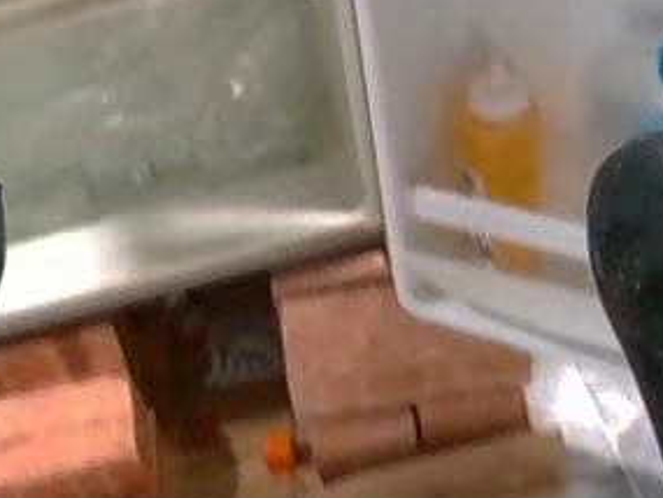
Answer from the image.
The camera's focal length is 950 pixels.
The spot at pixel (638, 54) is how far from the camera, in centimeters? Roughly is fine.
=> It's 57 cm away.
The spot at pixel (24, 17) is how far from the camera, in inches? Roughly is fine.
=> The depth is 29 in.
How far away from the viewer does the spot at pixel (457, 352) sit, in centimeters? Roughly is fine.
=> The camera is 84 cm from the spot at pixel (457, 352).
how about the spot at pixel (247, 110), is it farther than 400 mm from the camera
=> yes
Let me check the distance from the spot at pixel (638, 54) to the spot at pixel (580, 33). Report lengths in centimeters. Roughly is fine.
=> About 4 cm apart.
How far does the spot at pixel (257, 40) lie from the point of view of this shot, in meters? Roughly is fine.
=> 0.81 m or so.
